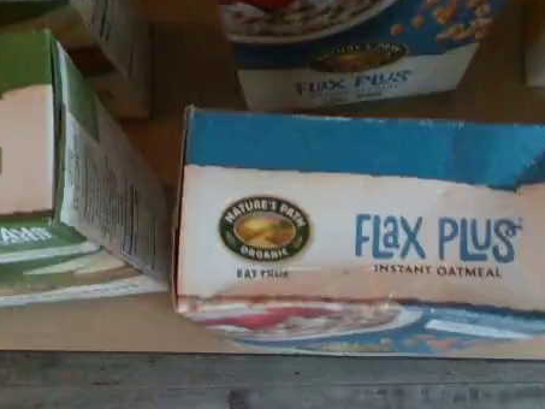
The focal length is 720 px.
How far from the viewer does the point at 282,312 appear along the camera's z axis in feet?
0.826

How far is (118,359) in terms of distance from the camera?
500 mm

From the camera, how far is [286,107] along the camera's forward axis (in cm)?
43.2

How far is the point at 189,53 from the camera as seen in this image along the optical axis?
1.493ft

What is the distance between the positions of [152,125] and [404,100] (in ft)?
0.506

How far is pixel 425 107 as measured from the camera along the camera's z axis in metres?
0.445

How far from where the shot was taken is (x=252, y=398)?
0.490 m

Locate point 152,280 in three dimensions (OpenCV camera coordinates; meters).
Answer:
(-0.062, 0.040, 0.376)

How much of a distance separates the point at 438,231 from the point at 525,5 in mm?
278

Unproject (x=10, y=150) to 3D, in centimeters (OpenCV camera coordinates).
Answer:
(-8.3, -1.7, 23.5)

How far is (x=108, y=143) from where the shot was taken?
296 mm

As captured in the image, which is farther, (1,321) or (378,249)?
(1,321)

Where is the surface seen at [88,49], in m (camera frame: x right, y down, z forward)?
(-0.085, -0.071, 0.345)

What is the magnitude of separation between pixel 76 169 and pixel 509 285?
147 millimetres

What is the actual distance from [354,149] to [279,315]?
0.067 metres

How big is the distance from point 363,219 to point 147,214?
0.518 ft

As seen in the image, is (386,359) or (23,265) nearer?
(23,265)

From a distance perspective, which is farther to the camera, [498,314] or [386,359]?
[386,359]

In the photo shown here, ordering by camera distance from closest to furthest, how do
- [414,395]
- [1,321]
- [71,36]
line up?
[71,36] < [1,321] < [414,395]

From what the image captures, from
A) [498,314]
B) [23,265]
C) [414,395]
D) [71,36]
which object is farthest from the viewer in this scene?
[414,395]

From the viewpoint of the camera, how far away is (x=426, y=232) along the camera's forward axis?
230 mm

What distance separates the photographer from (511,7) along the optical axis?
45.8cm

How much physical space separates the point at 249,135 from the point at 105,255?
0.092 meters
